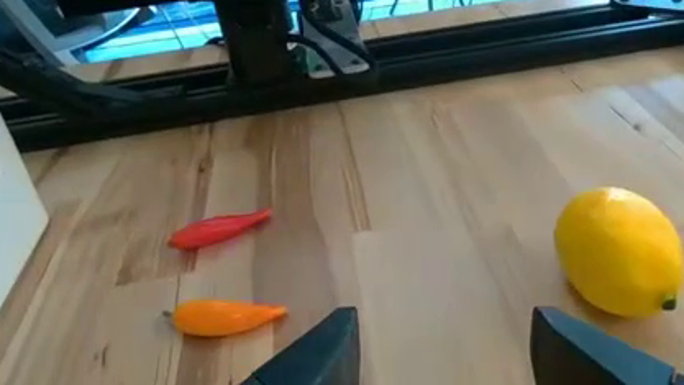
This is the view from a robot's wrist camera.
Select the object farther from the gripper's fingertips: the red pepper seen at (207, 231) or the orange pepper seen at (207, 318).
The red pepper.
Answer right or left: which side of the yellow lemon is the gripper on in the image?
Left.
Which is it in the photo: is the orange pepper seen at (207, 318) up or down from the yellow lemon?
Down.
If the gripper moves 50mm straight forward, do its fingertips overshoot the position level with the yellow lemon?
No.
